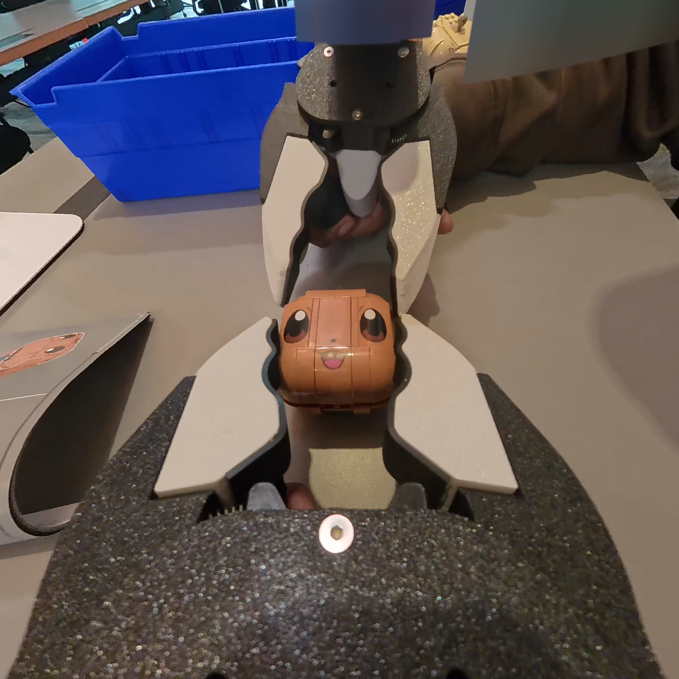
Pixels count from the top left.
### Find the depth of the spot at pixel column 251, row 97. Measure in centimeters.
23.4

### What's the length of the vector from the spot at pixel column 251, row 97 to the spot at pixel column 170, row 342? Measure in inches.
8.2

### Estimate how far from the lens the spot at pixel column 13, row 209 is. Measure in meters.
0.328

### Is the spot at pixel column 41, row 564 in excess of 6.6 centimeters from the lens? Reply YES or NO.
YES

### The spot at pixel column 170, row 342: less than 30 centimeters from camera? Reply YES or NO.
YES

